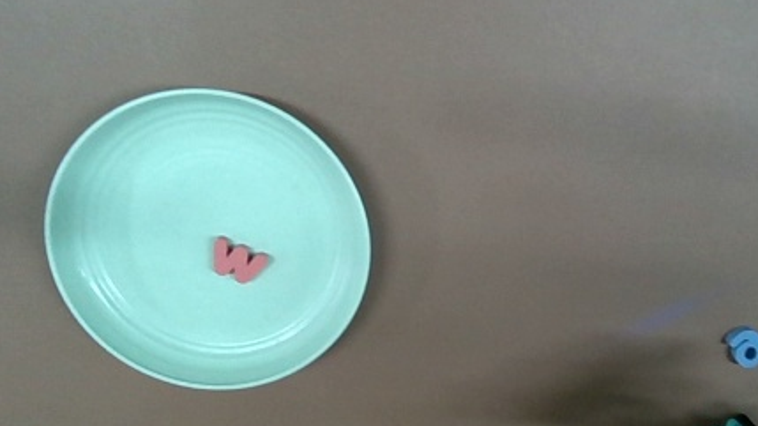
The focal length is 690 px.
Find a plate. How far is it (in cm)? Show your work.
Pixel: (177, 174)
Endpoints: (46, 238), (370, 238)
Size in the image = 370 - 46 = 324 px
Physical size ≈ 19.9 cm
Distance from the camera = focal length × physical size / size in the image = 690 × 19.9 / 324 = 42.4 cm
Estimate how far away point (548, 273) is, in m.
0.49
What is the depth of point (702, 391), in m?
0.54
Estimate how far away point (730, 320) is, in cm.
52.4
